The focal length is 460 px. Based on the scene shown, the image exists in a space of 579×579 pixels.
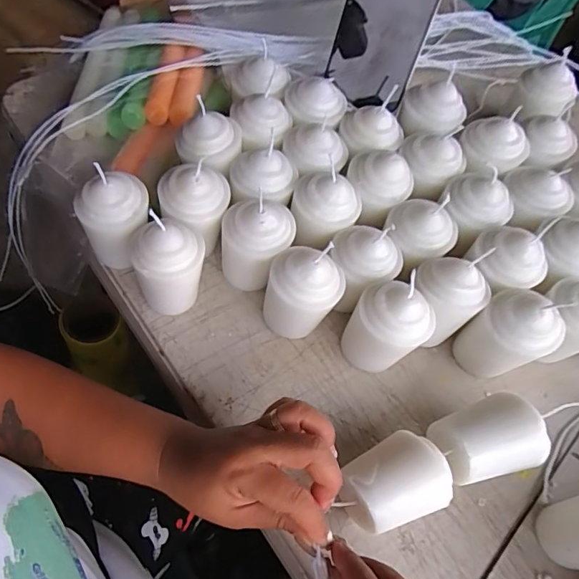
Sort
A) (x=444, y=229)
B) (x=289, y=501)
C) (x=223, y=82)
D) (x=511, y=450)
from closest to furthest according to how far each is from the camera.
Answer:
1. (x=289, y=501)
2. (x=511, y=450)
3. (x=444, y=229)
4. (x=223, y=82)

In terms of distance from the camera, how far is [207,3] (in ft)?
1.765

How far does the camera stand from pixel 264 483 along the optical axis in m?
0.254

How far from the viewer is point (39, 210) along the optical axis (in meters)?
0.459

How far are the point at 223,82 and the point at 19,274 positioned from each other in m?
0.887

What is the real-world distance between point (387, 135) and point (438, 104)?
0.056 meters

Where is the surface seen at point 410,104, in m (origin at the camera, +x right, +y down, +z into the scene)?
(0.103, -0.162, 0.506)

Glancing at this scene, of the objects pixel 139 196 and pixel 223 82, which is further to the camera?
pixel 223 82

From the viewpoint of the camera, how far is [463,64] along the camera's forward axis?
26.01 inches

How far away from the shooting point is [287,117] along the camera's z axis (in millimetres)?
467

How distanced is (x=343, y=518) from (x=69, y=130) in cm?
43.6

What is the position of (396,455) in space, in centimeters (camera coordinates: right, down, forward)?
(7.0, 11.4, 31.2)

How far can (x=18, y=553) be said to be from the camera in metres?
0.188

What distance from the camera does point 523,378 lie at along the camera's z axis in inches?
17.16

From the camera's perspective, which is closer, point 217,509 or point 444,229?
point 217,509

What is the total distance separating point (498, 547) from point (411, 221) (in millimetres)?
259

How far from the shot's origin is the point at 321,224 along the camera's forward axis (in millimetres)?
407

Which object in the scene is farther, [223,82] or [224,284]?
[223,82]

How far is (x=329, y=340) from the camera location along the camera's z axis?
1.344 ft

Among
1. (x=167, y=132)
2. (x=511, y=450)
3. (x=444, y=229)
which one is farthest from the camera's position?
(x=167, y=132)

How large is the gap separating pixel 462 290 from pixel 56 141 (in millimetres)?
398

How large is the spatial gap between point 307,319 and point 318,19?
1.220 ft

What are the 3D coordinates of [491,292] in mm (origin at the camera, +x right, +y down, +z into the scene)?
(152, 9, 406)
